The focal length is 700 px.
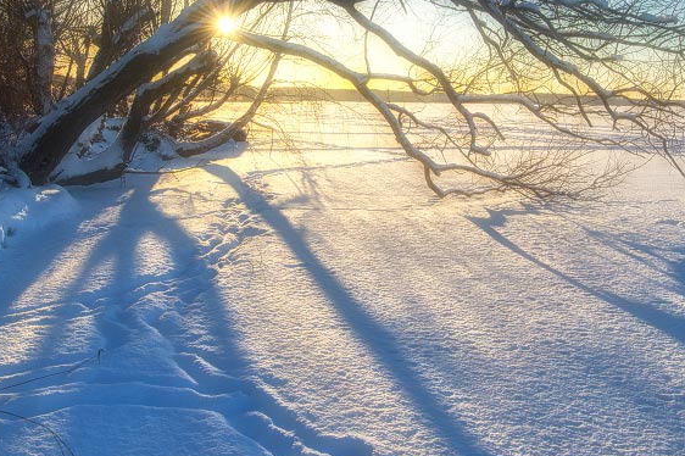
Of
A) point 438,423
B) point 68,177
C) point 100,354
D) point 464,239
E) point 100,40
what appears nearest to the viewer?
point 438,423

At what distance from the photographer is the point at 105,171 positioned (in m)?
9.17

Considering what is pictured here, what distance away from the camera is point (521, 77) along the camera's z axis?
6919mm

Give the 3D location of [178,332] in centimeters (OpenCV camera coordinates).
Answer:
(-89, 54, 395)

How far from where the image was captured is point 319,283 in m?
4.89

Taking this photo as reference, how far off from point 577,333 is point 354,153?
10.7 m

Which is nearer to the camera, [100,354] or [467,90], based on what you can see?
[100,354]

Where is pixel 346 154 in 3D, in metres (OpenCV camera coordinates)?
(0.10, -1.54, 14.06)

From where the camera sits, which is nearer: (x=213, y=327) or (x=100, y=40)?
(x=213, y=327)

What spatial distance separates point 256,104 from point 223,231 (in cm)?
559

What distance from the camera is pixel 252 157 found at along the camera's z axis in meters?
13.1

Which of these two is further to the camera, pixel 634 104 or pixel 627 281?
pixel 634 104

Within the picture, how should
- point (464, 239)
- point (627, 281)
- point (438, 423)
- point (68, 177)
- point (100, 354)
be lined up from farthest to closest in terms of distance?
point (68, 177)
point (464, 239)
point (627, 281)
point (100, 354)
point (438, 423)

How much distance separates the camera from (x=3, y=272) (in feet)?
16.8

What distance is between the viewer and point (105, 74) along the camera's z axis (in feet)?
24.7

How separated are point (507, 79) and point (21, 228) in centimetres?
482

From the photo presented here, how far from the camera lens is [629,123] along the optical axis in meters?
6.87

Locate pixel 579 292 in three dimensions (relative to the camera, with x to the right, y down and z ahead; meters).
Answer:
(1.58, 0.40, 4.70)

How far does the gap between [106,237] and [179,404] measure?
3522mm

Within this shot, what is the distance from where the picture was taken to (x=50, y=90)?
39.4ft

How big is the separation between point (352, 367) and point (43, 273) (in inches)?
107

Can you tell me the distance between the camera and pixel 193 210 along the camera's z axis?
24.6 feet

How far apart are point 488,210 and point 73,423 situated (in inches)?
221
